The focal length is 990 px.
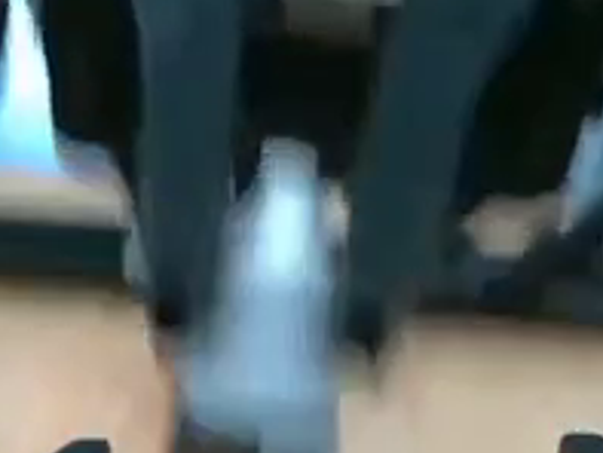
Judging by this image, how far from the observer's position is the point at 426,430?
19.03 inches

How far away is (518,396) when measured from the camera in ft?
1.700

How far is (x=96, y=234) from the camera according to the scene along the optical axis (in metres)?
0.603

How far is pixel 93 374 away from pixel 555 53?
39.0 centimetres

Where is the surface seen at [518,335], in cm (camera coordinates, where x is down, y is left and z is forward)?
(6.3, -12.3, 57.3)

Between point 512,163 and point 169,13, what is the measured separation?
66 millimetres

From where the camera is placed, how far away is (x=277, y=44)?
0.571 ft

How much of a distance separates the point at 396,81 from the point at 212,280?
0.111ft

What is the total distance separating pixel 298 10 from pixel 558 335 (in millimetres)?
445

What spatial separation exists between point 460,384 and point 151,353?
0.164 meters

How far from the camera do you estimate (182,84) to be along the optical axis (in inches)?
4.42

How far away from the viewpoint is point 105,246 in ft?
1.944

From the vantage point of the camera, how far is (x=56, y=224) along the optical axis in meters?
0.611

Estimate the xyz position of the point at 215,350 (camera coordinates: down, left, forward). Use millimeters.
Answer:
(12, 8, 96)

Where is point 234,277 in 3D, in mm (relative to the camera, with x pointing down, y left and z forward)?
(5, 7, 99)

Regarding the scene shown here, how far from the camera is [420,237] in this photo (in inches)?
4.08

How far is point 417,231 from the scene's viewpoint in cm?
10.4
